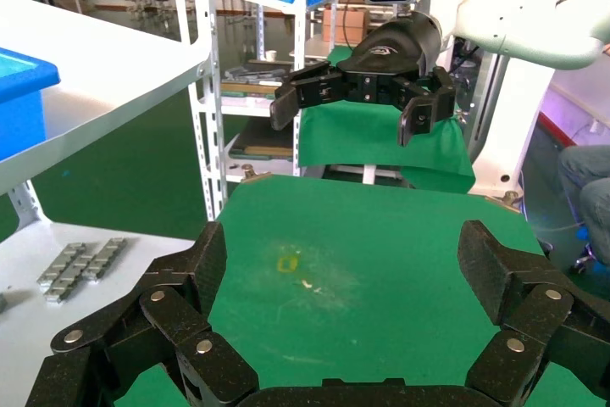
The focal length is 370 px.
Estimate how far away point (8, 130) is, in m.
0.29
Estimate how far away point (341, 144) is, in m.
1.68
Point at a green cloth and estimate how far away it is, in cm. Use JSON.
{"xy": [347, 135], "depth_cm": 165.7}
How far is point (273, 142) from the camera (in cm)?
251.2
